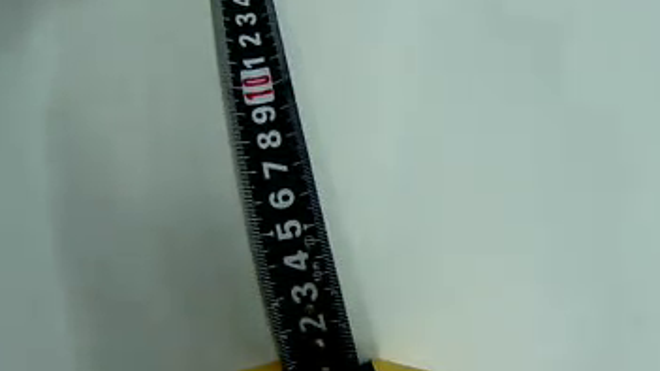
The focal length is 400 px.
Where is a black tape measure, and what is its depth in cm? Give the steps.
Pixel: (286, 232)
Endpoints: (233, 141), (299, 125)
Apparent size = sqrt((299 - 233)^2 + (141 - 125)^2) = 68 px
True size ≈ 2.2 cm
Distance from the camera = focal length * true size / apparent size = 400 * 2.2 / 68 = 12.9 cm
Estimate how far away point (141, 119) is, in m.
0.14
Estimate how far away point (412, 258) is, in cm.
13.2
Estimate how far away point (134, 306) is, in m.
0.13
